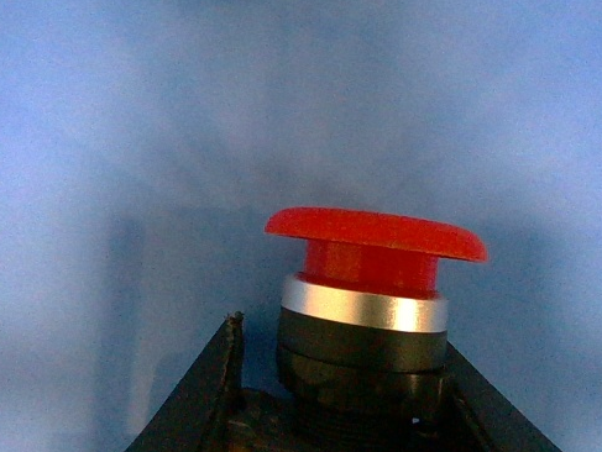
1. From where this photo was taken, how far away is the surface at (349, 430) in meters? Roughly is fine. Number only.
0.08
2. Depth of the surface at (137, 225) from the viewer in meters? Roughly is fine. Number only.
0.10
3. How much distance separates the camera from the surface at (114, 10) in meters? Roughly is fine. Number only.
0.11
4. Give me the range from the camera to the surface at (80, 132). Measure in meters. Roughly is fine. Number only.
0.11
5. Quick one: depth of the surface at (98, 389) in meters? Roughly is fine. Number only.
0.10
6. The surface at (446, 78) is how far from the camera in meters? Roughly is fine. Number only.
0.11
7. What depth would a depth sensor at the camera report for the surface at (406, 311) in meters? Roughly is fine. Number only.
0.08
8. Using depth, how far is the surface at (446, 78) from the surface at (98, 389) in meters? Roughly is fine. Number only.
0.10
